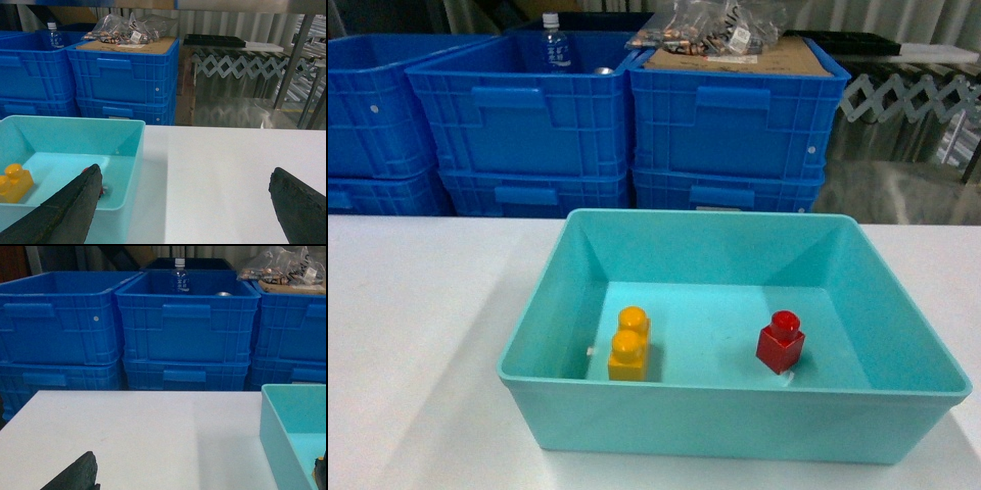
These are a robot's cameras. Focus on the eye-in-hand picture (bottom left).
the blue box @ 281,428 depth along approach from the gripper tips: 21 centimetres
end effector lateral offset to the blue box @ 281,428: Right 12 centimetres
